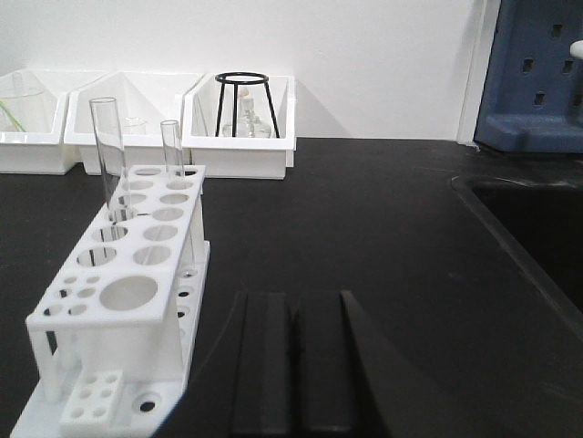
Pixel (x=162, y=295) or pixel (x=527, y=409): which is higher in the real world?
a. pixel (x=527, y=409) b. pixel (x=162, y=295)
b. pixel (x=162, y=295)
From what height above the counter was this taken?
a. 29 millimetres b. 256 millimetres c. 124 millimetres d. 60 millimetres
b. 256 millimetres
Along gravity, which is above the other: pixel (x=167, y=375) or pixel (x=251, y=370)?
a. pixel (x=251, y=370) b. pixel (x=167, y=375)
a. pixel (x=251, y=370)
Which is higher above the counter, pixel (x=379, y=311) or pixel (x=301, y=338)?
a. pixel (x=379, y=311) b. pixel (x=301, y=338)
b. pixel (x=301, y=338)
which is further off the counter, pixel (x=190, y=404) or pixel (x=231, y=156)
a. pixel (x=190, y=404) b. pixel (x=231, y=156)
a. pixel (x=190, y=404)
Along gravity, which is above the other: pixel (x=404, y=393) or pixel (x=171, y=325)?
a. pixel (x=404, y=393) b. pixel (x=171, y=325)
a. pixel (x=404, y=393)
